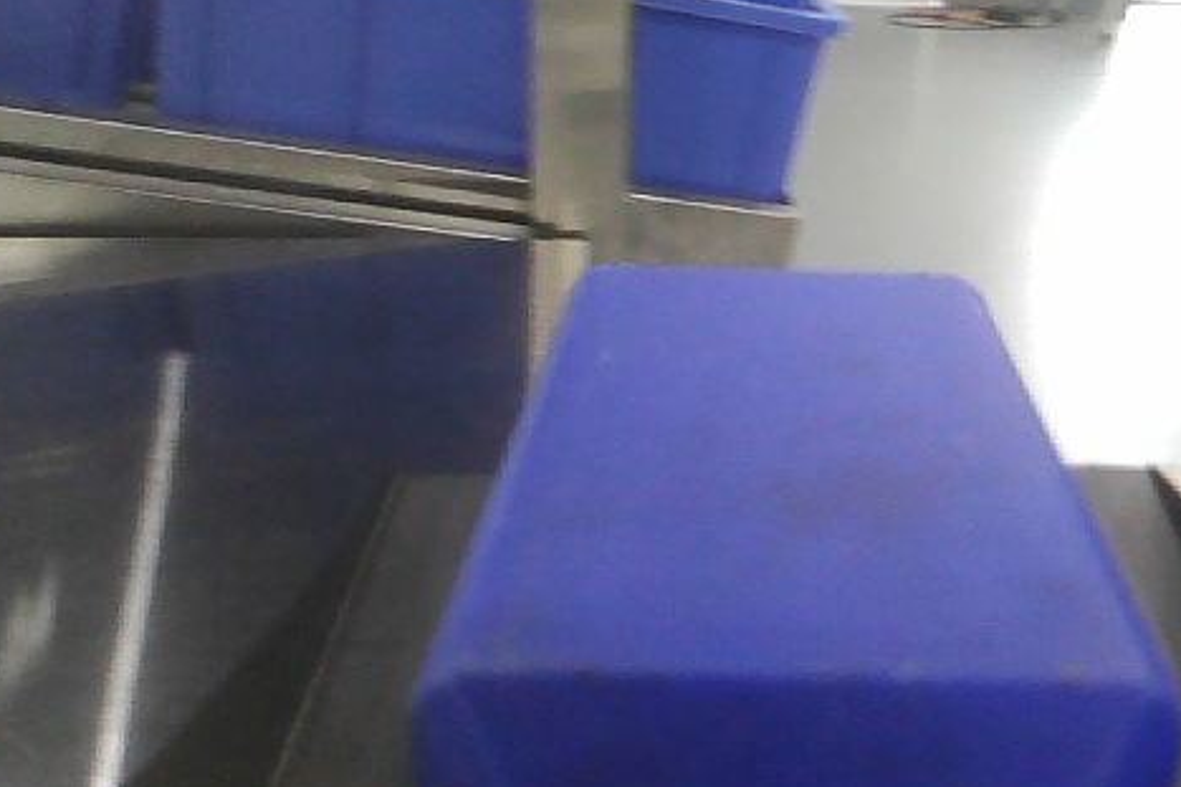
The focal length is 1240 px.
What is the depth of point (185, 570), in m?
0.491
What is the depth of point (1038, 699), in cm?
6.9
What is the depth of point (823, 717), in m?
0.070
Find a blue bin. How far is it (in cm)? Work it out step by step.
Location: (790, 603)
Endpoints: (466, 565), (1116, 565)
Apparent size = 1116 - 466 = 650 px
Real size ~ 4.1 cm
Distance = focal length * real size / apparent size = 1240 * 4.1 / 650 = 7.8 cm
